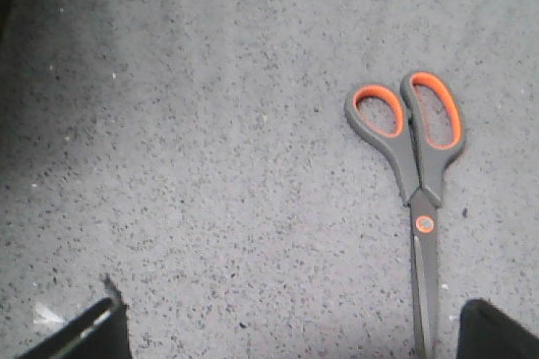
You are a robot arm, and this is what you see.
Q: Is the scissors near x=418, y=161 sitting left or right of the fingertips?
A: Right
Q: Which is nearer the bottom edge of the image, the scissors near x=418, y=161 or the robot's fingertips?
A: The robot's fingertips
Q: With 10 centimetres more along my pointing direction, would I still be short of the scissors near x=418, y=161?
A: Yes
